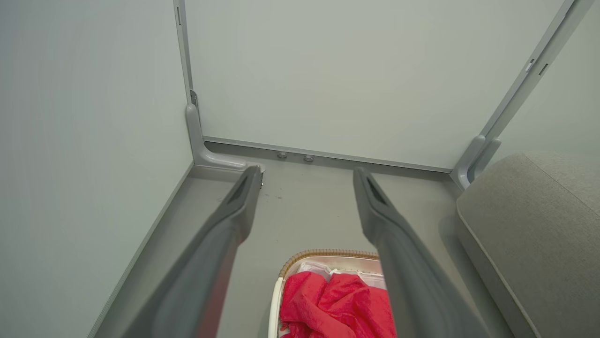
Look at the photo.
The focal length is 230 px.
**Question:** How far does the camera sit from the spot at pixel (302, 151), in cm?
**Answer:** 80 cm.

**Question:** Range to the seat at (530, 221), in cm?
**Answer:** 44 cm.

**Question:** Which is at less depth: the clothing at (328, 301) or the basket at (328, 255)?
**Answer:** The clothing.

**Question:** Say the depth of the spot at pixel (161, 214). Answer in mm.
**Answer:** 507 mm.

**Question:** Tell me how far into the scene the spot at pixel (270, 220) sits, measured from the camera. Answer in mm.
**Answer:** 642 mm.

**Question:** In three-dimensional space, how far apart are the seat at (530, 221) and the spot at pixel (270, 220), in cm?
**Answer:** 58 cm.

